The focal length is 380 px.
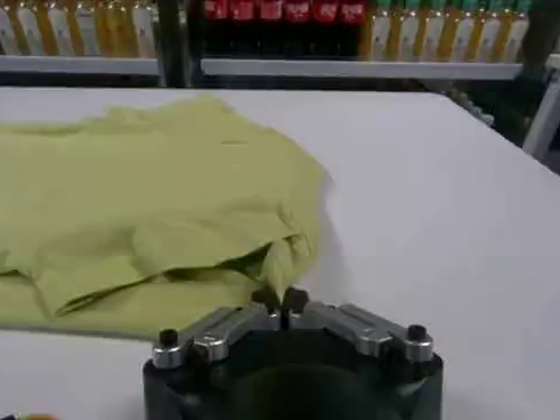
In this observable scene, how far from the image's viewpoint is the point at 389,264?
264mm

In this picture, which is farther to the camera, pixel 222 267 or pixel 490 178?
pixel 490 178

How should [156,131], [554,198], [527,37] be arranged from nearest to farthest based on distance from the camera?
1. [554,198]
2. [156,131]
3. [527,37]

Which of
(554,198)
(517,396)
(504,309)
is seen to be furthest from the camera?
(554,198)

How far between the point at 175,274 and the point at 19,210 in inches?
5.85

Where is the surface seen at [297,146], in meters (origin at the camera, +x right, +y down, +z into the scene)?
(0.017, -0.065, 0.393)

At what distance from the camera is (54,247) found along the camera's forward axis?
0.249 metres

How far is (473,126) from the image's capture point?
1.644ft

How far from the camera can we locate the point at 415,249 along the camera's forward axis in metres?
0.280

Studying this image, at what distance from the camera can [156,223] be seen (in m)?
0.267

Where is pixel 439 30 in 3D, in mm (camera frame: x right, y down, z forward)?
(424, -478, 1018)

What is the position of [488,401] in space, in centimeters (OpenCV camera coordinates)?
(10.1, 9.3, 18.2)

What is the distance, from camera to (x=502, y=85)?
45.47 inches

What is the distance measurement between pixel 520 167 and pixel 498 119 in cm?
93.1

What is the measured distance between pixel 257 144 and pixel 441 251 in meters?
0.210

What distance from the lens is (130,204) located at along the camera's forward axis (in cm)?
30.1

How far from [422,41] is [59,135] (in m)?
0.958

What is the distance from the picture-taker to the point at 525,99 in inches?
43.00

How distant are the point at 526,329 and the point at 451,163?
0.727 ft

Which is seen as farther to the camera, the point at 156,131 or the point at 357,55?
the point at 357,55

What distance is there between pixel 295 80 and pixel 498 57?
0.583 m

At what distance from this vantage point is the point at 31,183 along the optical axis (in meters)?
0.318

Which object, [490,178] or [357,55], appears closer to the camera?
[490,178]
